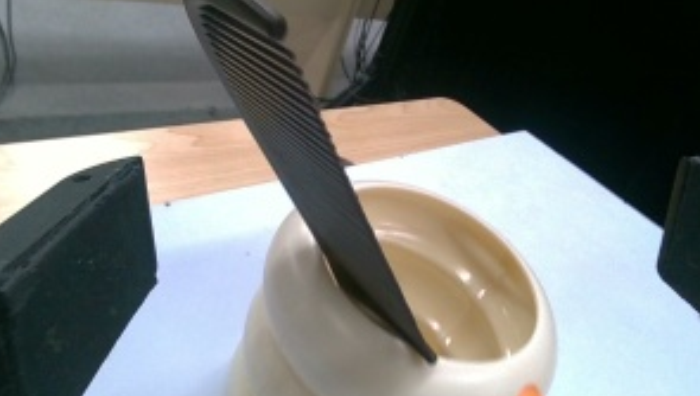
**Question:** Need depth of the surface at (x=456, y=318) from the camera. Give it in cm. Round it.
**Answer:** 21 centimetres

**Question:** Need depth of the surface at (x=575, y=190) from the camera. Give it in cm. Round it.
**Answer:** 47 centimetres

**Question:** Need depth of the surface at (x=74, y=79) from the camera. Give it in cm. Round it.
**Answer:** 157 centimetres

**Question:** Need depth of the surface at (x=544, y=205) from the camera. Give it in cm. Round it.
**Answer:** 44 centimetres

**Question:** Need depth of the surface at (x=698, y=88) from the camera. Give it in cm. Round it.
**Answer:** 100 centimetres

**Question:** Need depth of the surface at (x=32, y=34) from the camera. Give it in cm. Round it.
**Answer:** 169 centimetres

